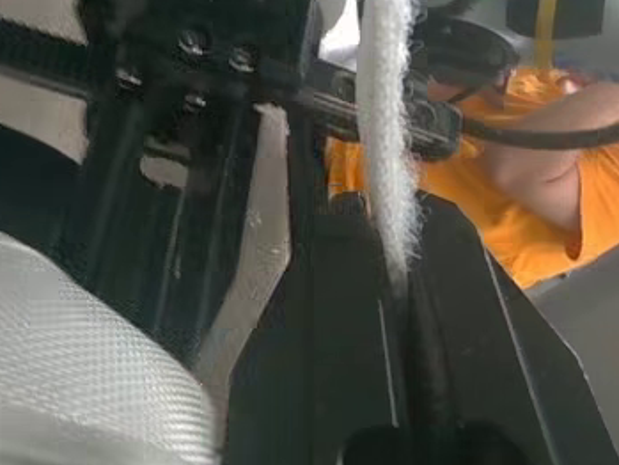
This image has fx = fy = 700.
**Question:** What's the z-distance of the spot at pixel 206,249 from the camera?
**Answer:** roughly 0.132 metres

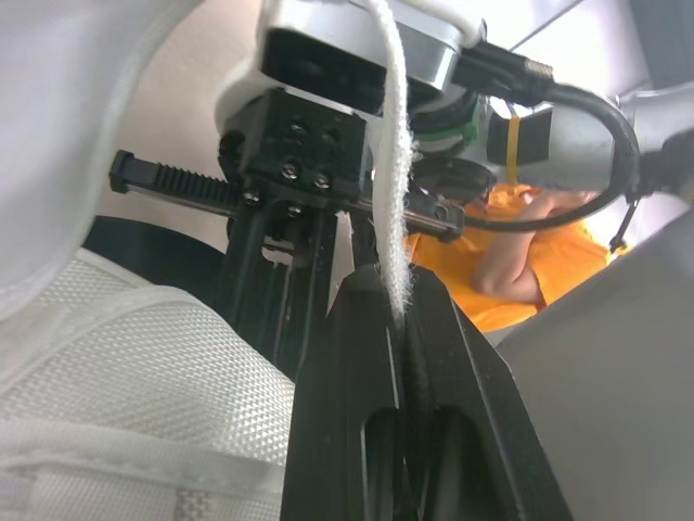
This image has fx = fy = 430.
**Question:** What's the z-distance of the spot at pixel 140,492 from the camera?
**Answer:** roughly 0.076 metres

